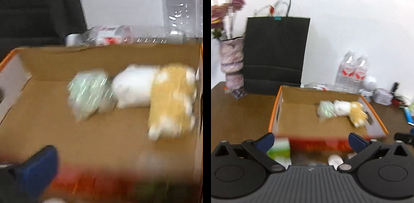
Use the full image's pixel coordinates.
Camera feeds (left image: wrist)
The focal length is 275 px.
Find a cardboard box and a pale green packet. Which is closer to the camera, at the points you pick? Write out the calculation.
Cardboard box: at (45, 111), depth ≈ 41.8 cm
Pale green packet: at (91, 94), depth ≈ 36.8 cm
Compare the depths: 36.8 < 41.8
Closer: pale green packet
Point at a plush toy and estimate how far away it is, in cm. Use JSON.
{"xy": [170, 103], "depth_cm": 32.4}
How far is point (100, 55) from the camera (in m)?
0.425
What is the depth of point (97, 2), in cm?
54.3
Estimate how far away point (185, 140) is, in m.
0.336
